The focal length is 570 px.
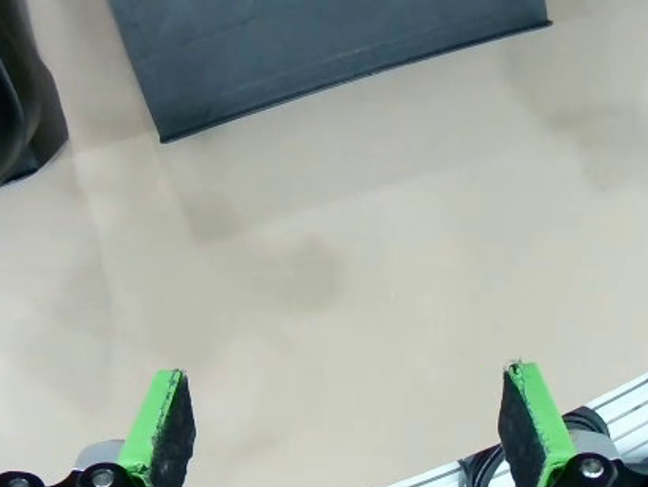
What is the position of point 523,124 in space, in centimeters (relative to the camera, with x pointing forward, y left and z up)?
(34.5, -12.8, 7.6)

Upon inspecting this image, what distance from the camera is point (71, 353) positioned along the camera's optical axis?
1.136ft

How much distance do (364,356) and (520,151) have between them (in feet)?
0.546

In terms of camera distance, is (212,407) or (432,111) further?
(212,407)

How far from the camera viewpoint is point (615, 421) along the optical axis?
57.6 cm

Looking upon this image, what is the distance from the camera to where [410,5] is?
261mm

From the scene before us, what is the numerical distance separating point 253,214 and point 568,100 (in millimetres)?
217

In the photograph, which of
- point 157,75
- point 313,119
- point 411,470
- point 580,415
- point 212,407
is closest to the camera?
point 157,75

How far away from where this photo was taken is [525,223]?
1.178ft

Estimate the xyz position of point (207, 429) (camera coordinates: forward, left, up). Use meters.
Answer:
(0.366, 0.078, -0.125)

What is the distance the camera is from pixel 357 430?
1.237ft

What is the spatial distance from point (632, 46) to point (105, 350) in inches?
16.21

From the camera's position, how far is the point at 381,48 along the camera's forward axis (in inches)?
10.54

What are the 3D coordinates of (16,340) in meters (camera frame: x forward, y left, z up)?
(0.341, 0.205, -0.066)

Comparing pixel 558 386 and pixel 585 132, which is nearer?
pixel 585 132

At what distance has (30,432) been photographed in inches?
13.98

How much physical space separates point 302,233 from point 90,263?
0.439ft

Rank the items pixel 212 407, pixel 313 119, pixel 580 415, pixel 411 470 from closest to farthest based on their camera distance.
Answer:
pixel 313 119 → pixel 212 407 → pixel 411 470 → pixel 580 415

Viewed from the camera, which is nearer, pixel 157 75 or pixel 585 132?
pixel 157 75

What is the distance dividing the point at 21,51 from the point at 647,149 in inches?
15.73

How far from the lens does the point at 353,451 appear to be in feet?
1.248

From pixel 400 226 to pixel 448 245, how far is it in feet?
0.111

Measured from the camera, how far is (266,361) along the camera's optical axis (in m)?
0.360
